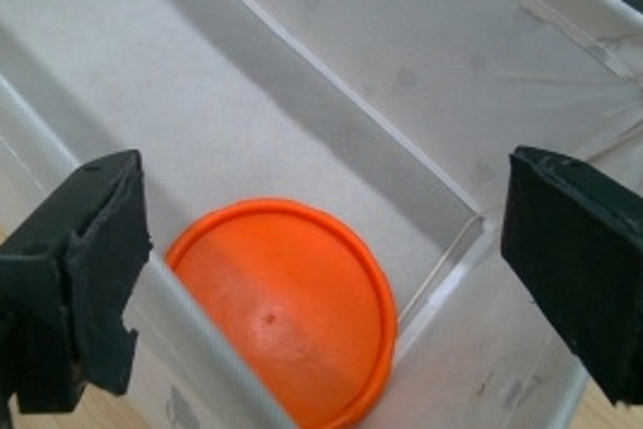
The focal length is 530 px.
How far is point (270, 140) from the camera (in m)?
0.403
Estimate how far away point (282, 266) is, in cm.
34.2
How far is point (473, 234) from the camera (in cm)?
39.6
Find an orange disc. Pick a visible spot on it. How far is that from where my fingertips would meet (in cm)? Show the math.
Where the fingertips would meet: pixel (324, 172), depth ≈ 11.2 cm
Orange disc: pixel (285, 307), depth ≈ 33.0 cm
Ahead = object depth - fingertip depth = 33.0 - 11.2 = 21.8 cm
Right of the fingertips ≈ -0.8 cm
Down from the fingertips ≈ 9.8 cm
Distance = √(ahead² + right² + down²) = √(21.8² + (-0.8)² + 9.8²) = 23.9 cm
